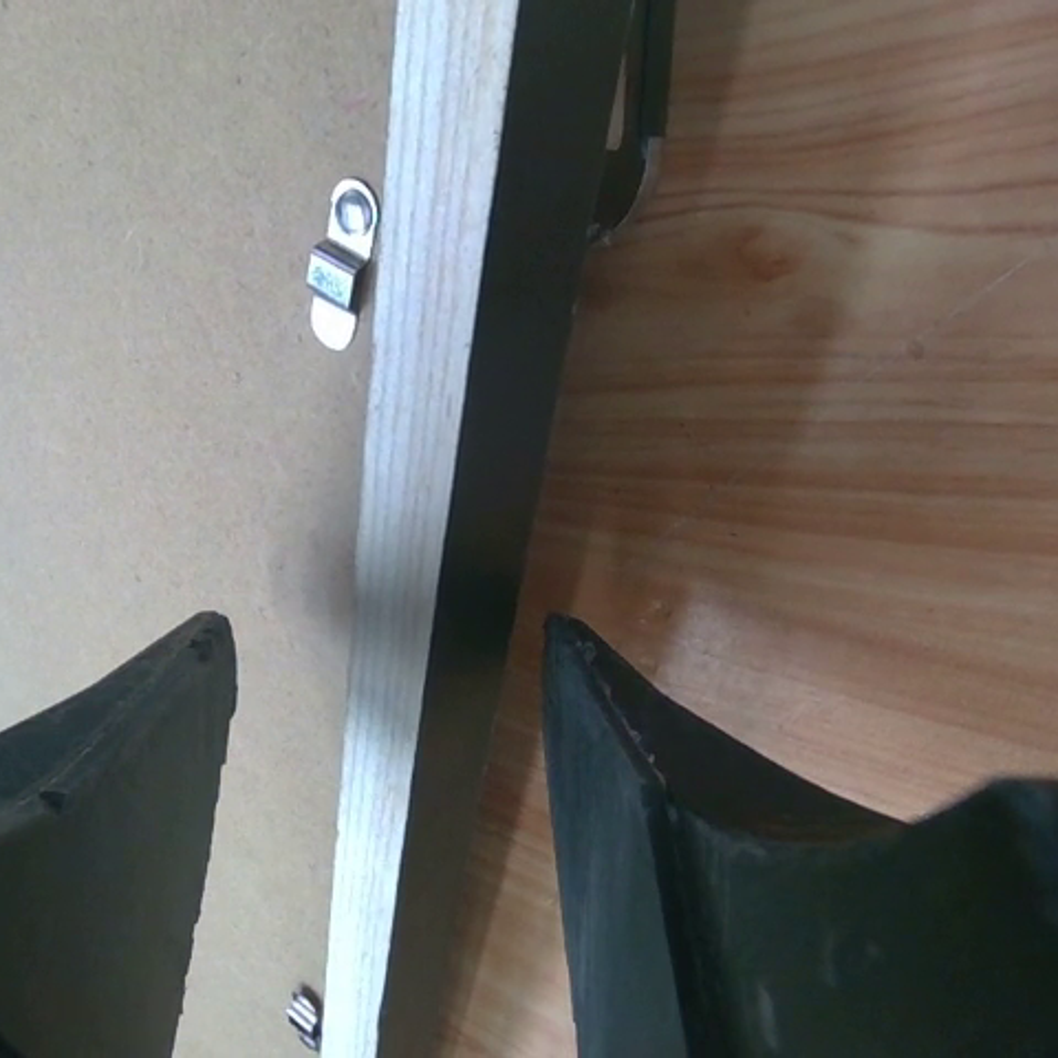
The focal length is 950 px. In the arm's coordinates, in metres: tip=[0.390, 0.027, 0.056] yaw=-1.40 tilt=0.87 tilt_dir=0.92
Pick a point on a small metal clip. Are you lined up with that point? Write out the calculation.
Small metal clip: at (342, 254)
Spot straight below the gripper: (375, 638)
Error right in the picture ~ -0.005 m
Error up in the picture ~ 0.058 m
Picture right, in the arm's axes = (cos(yaw), sin(yaw)) = (cos(-1.40), sin(-1.40)) = (0.170, -0.985)
Picture up, in the arm's axes = (-sin(yaw), cos(yaw)) = (0.985, 0.170)
Move = error right * picture right + error up * picture up = -0.005 * (0.170, -0.985) + 0.058 * (0.985, 0.170) = (0.056, 0.015) m
Goal = tip + move = (0.390, 0.027) + (0.056, 0.015) = (0.446, 0.042) m
Length of the move = sqrt(0.056**2 + 0.015**2) = 0.058 m
Lined up (within 0.02 m)? 0.058 >= 0.02, so no
